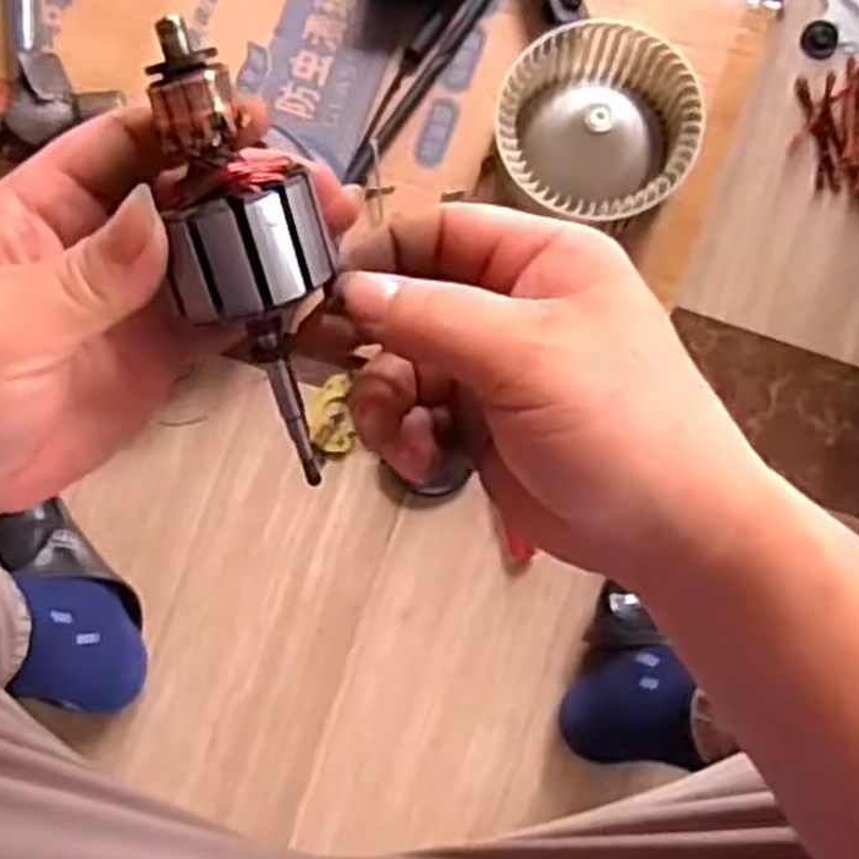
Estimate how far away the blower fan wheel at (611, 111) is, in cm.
73.3
